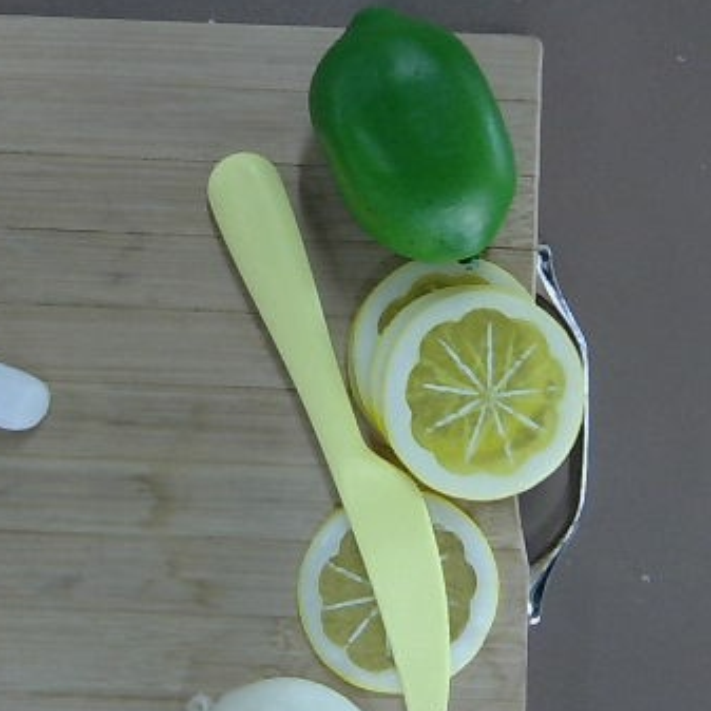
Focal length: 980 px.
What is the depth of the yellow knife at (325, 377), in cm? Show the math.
True size ~ 16.9 cm
Edge pixels: (238, 152), (449, 693)
Size in pixels = sqrt((449 - 238)**2 + (693 - 152)**2) = 581 px
Depth = focal length * true size / size in pixels = 980 * 16.9 / 581 = 28.5 cm
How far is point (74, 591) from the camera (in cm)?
28.9
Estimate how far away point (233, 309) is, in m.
0.291
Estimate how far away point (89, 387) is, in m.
0.290
